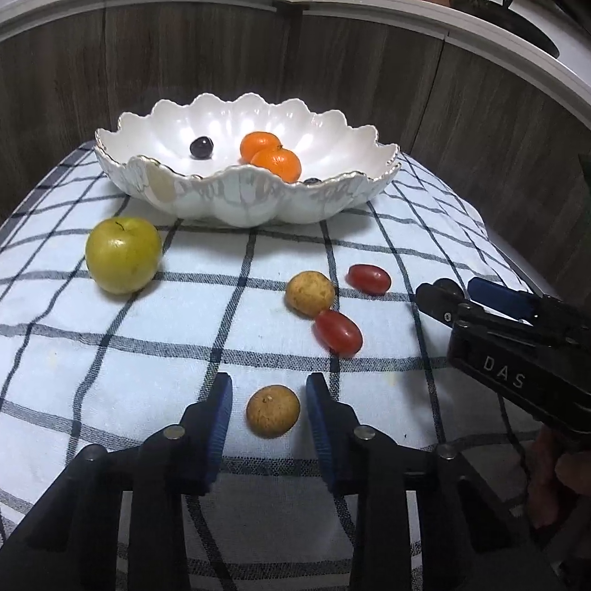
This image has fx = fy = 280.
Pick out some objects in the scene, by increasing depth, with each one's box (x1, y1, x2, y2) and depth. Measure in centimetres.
1. small brown potato: [246, 385, 300, 438], 10.7 cm
2. yellow-green apple: [85, 217, 161, 295], 13.3 cm
3. red grape tomato: [314, 309, 363, 356], 14.1 cm
4. small brown potato: [285, 271, 335, 318], 15.0 cm
5. red grape tomato: [346, 264, 391, 296], 17.4 cm
6. dark purple grape: [190, 136, 213, 160], 26.4 cm
7. white scalloped bowl: [95, 93, 401, 227], 27.0 cm

